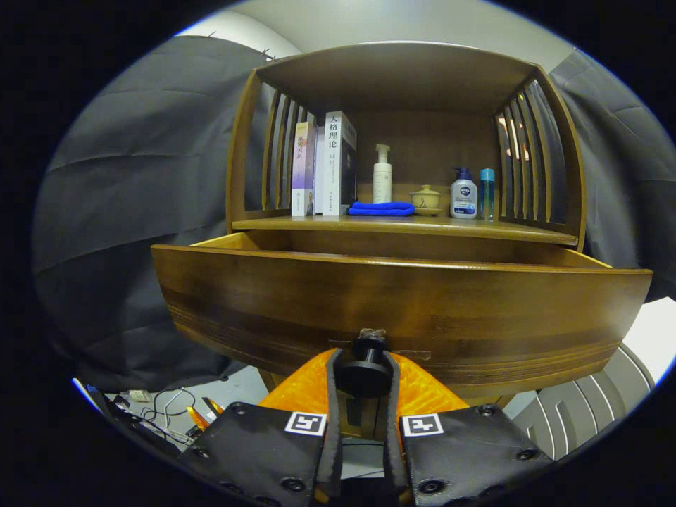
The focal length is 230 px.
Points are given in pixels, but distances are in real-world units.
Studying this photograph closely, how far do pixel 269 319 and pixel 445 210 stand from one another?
545 millimetres

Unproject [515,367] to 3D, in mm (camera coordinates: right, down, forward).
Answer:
(145, 111, 127)

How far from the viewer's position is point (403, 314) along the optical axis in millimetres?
144

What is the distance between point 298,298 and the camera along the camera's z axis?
16.4 cm

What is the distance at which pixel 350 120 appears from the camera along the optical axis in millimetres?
589

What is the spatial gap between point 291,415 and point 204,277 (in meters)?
0.170

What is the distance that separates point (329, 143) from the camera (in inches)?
16.94

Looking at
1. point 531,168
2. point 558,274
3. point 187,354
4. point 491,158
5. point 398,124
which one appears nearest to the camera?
point 558,274

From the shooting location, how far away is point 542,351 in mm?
117

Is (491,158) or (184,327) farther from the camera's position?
(491,158)

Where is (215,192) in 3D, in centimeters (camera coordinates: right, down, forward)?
(-52.4, -29.5, 84.9)

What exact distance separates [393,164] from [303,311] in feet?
1.837

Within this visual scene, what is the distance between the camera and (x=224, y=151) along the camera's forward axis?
0.850 m

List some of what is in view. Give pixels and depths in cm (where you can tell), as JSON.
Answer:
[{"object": "folded blue cloth", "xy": [381, 208], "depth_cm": 46.6}, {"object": "countertop", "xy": [405, 227], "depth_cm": 28.7}, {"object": "white pump bottle", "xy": [382, 174], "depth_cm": 49.8}, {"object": "cabinet", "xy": [405, 77]}, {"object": "small lidded pot", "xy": [425, 200], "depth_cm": 48.7}, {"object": "slim blue bottle", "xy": [487, 193], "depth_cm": 43.5}]

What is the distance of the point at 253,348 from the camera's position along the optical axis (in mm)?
192

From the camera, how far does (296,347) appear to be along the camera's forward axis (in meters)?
0.175

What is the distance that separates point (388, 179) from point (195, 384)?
1.213 m

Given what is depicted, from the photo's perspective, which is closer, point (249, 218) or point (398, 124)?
point (249, 218)
